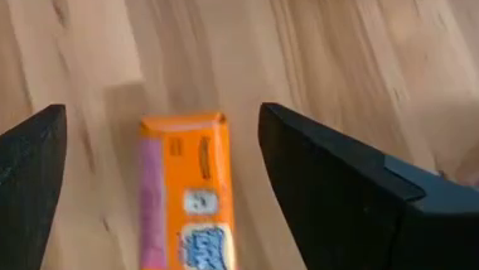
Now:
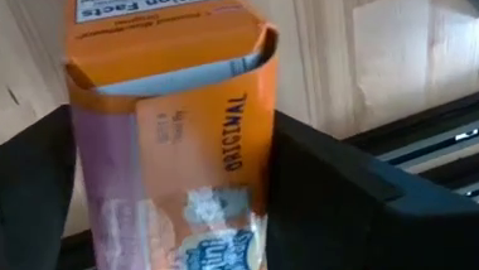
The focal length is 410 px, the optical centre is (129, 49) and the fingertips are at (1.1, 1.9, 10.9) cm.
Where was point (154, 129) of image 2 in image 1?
[168, 148]
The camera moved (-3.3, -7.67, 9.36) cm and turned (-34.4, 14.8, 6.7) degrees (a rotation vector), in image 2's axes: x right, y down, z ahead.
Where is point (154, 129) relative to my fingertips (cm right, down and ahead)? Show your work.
Same point in image 1: (168, 148)
Lens distortion: small
Without the rotation = (168, 148) rotated by (34.4, -14.8, -6.7) degrees = (54, -107)
Disparity in y = -107 − 129 = -236 px
Pixels from centre = -107 − 49 = -156 px
Depth = (focal length × move down − pixels from centre × move ahead) / disparity = (410 × (-7.67) − (-156) × 9.36) / (-236) = (-3144.7 − (-1460.16)) / (-236) = -1684.54 / (-236) = 7.1 cm
Right of the camera = (x − centre x) × depth / focal length = (154 − 129) × 7.1 / 410 = 0.4 cm
Down from the camera = (y − centre y) × depth / focal length = (129 − 49) × 7.1 / 410 = 1.4 cm
From the fingertips = (right, down, depth) − fingertips = (0.4, 1.4, 7.1) − (1.1, 1.9, 10.9) = (-0.7, -0.5, -3.8) cm
Between the fingers? maybe
